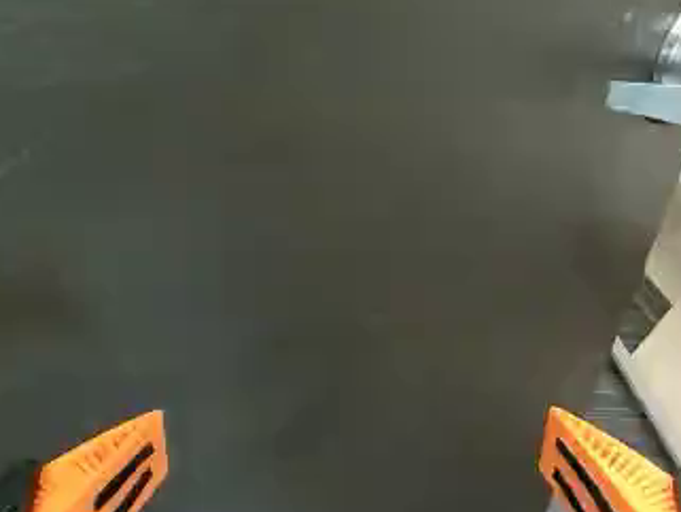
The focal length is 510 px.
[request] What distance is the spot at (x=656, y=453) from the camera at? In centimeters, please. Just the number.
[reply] 127.1
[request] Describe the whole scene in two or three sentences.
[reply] A wide, dark, mostly empty surface fills most of the view. Two orange gripper fingers reach in from the bottom corners. Along the right edge are some partly visible items, including pale beige flat pieces and a light blue-grey piece near a shiny, silvery object.
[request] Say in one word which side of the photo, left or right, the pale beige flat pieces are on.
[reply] Right
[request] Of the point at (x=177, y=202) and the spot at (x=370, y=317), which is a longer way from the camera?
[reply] spot at (x=370, y=317)
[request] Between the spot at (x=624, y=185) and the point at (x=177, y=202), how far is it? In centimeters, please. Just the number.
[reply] 37.6
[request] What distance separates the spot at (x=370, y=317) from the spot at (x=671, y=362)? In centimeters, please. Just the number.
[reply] 138.8
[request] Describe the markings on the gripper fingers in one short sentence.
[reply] Each finger has dark, slanted stripe-like slots running along it.
